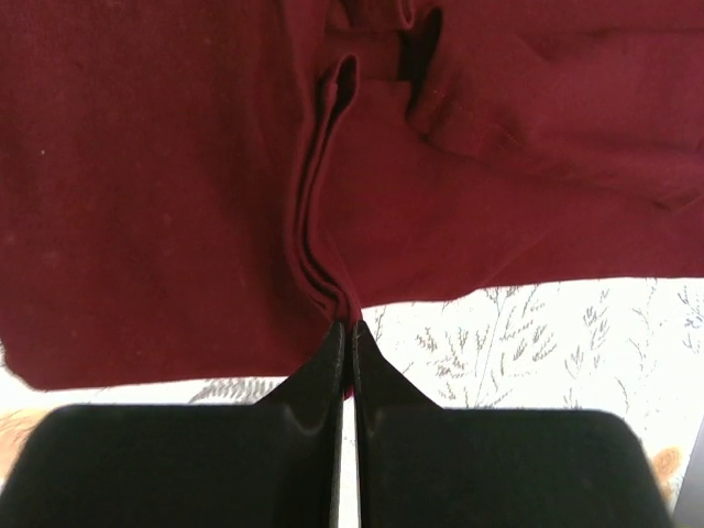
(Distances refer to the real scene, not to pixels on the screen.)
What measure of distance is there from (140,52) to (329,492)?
0.169m

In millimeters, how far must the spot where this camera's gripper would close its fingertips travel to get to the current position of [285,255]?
53

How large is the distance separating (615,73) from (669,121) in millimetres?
51

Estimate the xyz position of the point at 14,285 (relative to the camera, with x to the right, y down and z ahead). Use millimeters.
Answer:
(-136, 7, 172)

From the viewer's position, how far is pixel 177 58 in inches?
6.50

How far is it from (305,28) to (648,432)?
1.250ft

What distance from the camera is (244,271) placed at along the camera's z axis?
19.5 cm

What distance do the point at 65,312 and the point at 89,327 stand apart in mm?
11

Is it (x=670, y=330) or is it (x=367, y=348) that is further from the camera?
(x=670, y=330)

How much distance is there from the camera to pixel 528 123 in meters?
0.193

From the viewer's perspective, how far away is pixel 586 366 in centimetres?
29.6

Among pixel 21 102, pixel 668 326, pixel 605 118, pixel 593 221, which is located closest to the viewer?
pixel 21 102

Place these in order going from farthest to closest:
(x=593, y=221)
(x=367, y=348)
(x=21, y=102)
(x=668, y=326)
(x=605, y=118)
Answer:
(x=668, y=326), (x=593, y=221), (x=605, y=118), (x=21, y=102), (x=367, y=348)

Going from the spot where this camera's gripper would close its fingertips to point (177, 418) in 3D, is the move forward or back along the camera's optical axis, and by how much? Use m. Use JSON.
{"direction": "back", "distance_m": 0.116}

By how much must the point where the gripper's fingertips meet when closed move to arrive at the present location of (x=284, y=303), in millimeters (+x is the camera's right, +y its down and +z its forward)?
(-30, -3, 51)

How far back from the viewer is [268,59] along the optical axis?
0.168 m

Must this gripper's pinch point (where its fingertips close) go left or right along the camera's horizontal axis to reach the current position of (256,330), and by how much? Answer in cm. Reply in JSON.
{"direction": "left", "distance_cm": 4.3}

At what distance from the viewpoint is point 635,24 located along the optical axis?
8.57 inches

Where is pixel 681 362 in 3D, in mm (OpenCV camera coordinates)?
(251, 71, 326)

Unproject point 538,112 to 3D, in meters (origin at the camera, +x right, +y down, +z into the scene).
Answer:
(0.084, -0.070, 0.193)

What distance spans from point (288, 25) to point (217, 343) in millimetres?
138

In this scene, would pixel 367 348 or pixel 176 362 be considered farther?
pixel 176 362

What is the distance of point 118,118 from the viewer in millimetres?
166

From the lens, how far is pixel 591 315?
0.283 meters

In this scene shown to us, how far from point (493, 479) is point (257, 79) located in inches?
6.82

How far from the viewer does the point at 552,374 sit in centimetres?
28.9

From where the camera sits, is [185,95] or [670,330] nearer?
[185,95]
